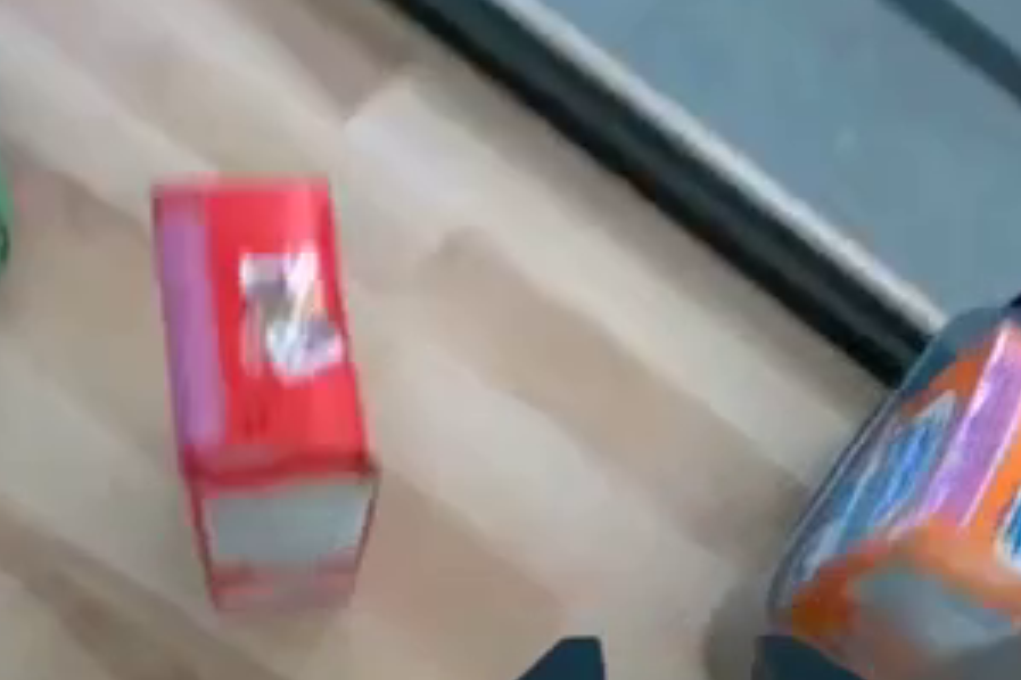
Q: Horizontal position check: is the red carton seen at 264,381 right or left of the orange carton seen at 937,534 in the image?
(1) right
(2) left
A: 2
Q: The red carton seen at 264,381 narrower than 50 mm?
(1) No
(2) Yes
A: 2
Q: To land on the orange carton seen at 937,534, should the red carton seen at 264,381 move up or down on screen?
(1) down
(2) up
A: 1
